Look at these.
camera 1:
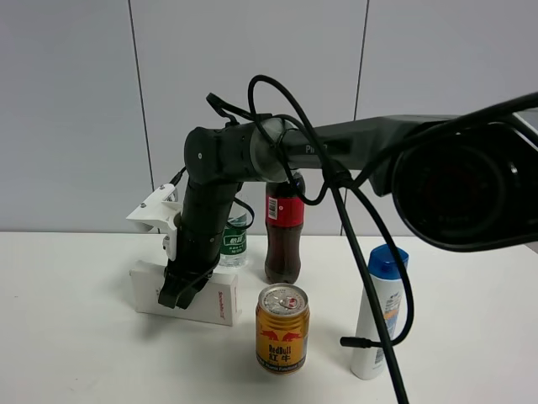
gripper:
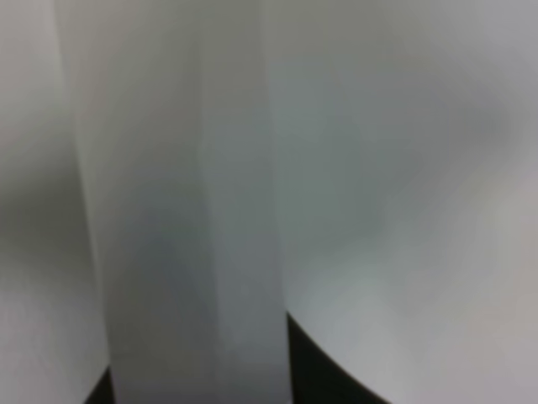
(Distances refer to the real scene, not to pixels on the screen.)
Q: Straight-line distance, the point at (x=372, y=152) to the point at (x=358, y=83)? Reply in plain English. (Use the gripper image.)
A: Close to 22 millimetres.
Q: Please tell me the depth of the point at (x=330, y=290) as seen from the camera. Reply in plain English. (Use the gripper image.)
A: That's 165 millimetres.
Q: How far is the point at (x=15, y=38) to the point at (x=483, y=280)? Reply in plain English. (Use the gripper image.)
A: My estimate is 162 millimetres.
